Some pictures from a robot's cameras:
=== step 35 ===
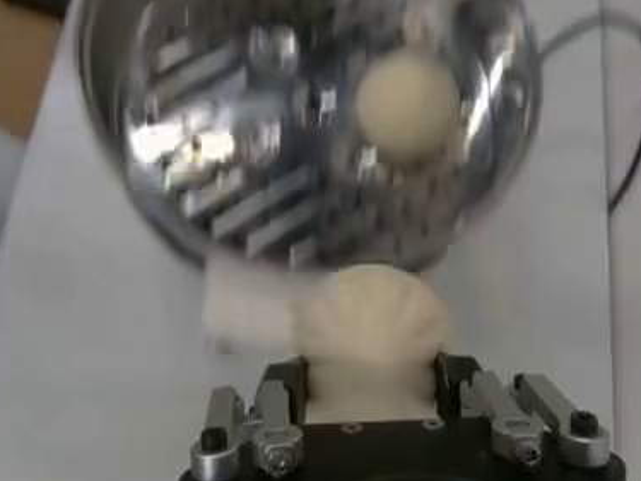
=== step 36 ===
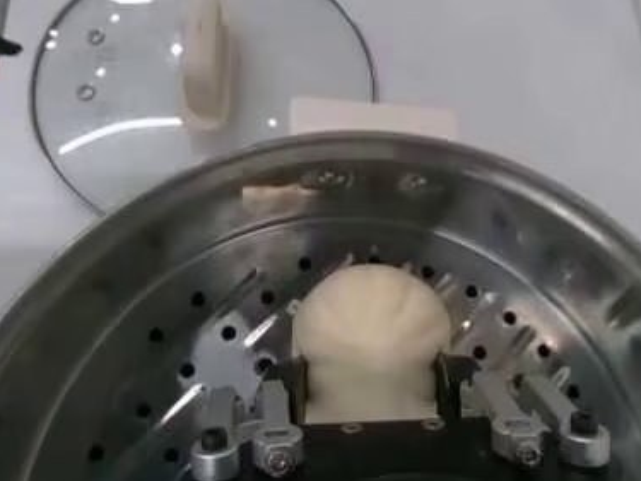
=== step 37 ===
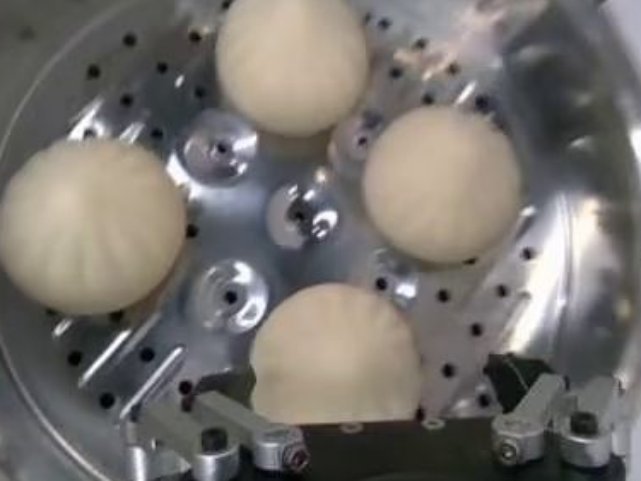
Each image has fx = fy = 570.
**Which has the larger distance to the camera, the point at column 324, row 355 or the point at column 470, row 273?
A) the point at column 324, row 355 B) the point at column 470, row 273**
B

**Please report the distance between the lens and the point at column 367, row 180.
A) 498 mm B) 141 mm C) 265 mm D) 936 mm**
C

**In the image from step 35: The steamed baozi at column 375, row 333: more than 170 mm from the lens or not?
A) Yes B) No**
A

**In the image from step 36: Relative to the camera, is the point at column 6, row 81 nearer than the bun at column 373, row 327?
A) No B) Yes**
A

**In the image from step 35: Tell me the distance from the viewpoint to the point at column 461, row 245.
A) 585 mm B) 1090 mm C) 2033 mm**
A

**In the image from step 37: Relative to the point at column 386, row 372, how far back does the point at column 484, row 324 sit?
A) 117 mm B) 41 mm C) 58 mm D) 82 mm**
B

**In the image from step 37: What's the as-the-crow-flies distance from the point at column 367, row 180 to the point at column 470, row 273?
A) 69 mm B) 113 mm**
A

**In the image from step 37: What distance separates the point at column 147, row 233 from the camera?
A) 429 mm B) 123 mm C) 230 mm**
C

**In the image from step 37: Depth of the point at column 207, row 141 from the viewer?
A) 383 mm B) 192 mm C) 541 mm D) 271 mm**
D

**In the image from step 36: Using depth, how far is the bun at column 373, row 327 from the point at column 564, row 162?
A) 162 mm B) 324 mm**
B

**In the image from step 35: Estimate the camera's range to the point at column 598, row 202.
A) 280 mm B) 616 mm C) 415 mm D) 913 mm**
B

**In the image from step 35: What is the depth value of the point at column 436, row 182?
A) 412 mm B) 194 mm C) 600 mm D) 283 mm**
A

